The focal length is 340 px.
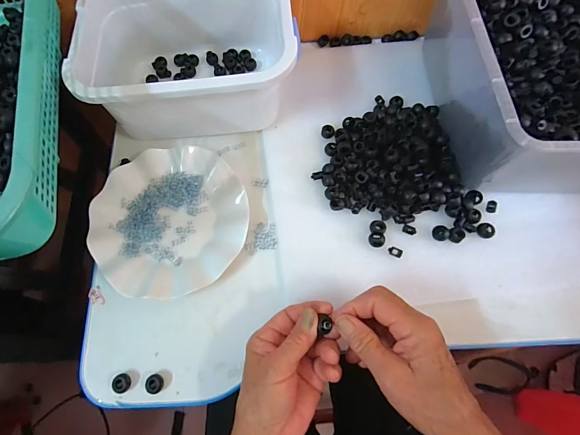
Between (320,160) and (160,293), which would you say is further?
(320,160)

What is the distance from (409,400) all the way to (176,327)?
0.232 meters

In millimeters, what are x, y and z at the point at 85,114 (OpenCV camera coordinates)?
(-355, -179, 553)

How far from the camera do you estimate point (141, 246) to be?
0.390 metres

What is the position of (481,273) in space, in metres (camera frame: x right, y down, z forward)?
(0.209, 0.060, 0.411)

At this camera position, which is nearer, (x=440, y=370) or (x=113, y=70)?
(x=440, y=370)

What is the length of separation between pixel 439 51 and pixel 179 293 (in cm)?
43.4

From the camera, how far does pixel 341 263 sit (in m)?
0.402

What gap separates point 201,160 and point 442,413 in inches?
13.53

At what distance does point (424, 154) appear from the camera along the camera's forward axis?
1.361ft

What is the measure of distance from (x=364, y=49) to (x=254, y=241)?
1.110 feet

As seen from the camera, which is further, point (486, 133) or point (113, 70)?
point (113, 70)

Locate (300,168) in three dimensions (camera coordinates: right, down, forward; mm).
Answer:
(11, -64, 439)

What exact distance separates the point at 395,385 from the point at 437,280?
6.41 inches

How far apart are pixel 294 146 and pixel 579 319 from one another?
0.371 meters

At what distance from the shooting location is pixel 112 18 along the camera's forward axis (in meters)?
0.409

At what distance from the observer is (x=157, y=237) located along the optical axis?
0.396 metres

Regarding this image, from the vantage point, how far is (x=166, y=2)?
42.1cm

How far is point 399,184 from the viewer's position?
408 millimetres

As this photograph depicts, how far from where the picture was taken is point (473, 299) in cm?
40.5

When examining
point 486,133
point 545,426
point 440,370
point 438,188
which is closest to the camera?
point 440,370

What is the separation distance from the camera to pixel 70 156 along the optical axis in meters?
0.536

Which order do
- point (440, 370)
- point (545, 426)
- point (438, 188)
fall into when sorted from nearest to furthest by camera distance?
point (440, 370), point (438, 188), point (545, 426)
